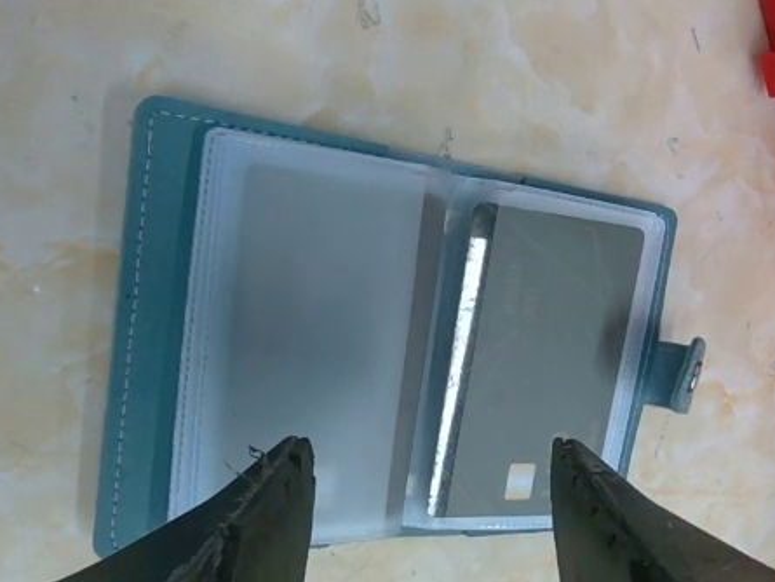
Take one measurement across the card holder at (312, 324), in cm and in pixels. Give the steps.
Real span ~ 9.8 cm
Edges: (382, 536), (419, 156)
Apparent span = sqrt((419 - 382)**2 + (536 - 156)**2) = 382 px
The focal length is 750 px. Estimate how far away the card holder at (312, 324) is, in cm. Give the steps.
Depth = focal length * real span / apparent span = 750 * 9.8 / 382 = 19.2 cm
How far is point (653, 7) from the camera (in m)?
0.216
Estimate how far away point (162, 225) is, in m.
0.157
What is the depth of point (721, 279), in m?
0.251
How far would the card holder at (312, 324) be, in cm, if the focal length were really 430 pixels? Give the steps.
Depth = focal length * real span / apparent span = 430 * 9.8 / 382 = 11.0 cm
